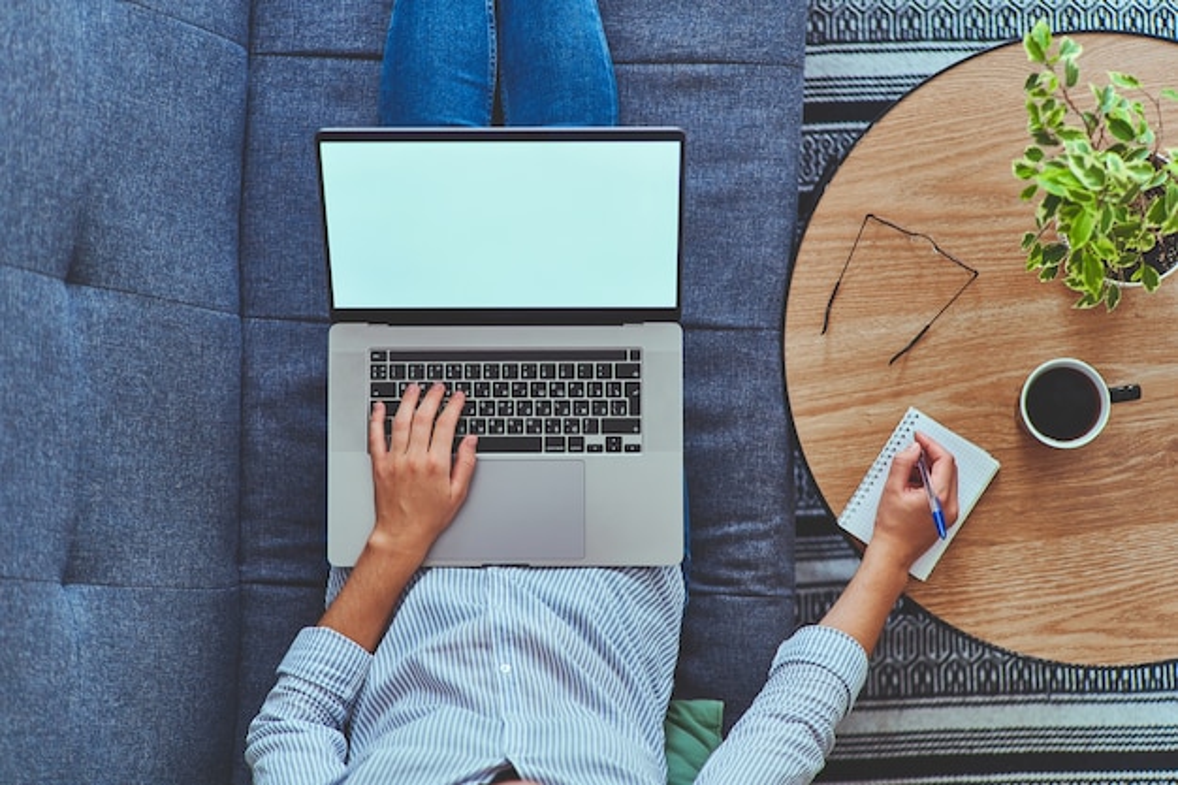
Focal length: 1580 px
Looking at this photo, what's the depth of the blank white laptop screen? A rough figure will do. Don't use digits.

one hundred fifty-eight centimetres

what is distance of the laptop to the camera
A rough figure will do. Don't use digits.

one hundred sixty centimetres

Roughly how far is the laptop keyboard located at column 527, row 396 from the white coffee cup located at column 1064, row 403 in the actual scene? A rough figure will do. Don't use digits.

fifty-three centimetres

